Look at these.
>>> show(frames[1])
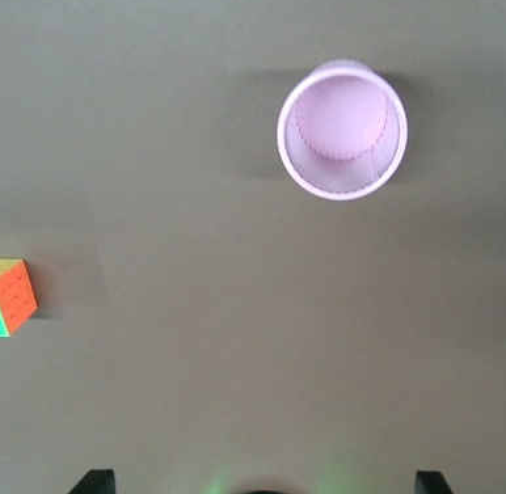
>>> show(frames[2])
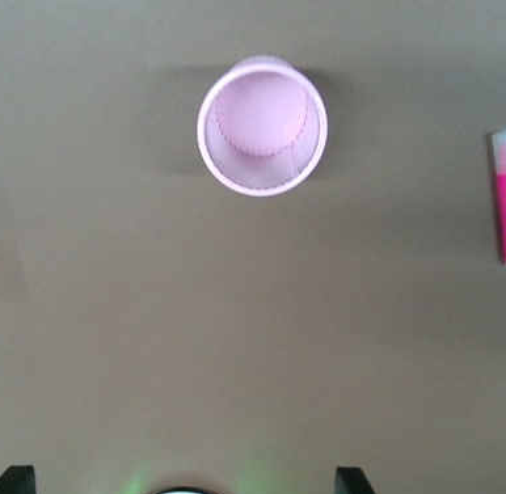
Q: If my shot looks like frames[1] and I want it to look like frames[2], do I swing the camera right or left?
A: Right.
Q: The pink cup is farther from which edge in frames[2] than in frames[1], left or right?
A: Right.
